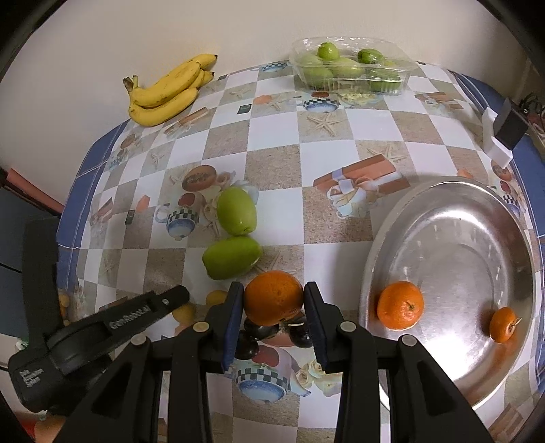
[request] From where this photo was taken, how far away is the spot at column 184, row 70? No need to be exact. Reply in plain English.
[reply] Seen from the camera, the spot at column 184, row 70 lies at a depth of 28 centimeters.
[request] What's the distance from my viewpoint to the spot at column 95, row 224? No need to be exact. Reply in plain English.
[reply] The depth of the spot at column 95, row 224 is 31 centimeters.
[request] From where the camera is, is the spot at column 194, row 194 the more distant one compared to the spot at column 274, row 264? (Y/N)
[reply] Y
[request] Measure the straight-line distance from the spot at column 194, row 194 to the spot at column 95, row 224. No need to be exact. Reply in plain English.
[reply] The segment joining the spot at column 194, row 194 and the spot at column 95, row 224 has a length of 26 centimeters.
[request] Which object has the greater depth, the spot at column 136, row 345 or the spot at column 324, row 190? Reply in plain English.
[reply] When the spot at column 136, row 345 and the spot at column 324, row 190 are compared by camera distance, the farther is the spot at column 324, row 190.
[request] Need depth of the spot at column 339, row 232 from the camera. No need to be exact. Reply in plain English.
[reply] The spot at column 339, row 232 appears at a camera distance of 19 centimeters.
[request] Estimate the true distance between the spot at column 184, row 70 and the spot at column 324, row 190. No need to be exact. Reply in plain English.
[reply] Measured point to point, the spot at column 184, row 70 and the spot at column 324, row 190 are 36 centimeters apart.
